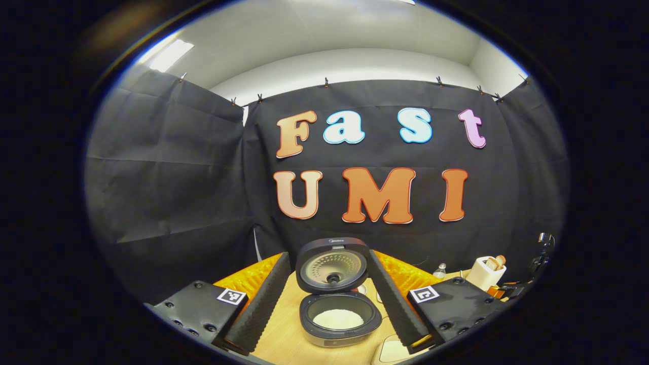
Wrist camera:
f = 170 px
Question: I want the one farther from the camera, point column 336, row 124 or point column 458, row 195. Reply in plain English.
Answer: Point column 336, row 124.

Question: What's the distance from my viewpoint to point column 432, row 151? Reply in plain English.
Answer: The camera is 67.8 cm from point column 432, row 151.

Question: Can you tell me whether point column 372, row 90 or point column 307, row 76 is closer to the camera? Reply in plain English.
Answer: It's point column 372, row 90.

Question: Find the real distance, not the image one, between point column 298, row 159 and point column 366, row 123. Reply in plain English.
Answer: roughly 45.1 cm

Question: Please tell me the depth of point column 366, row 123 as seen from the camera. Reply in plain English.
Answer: It's roughly 80.3 cm from the lens.

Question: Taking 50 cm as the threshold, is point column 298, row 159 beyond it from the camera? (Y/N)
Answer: Y.

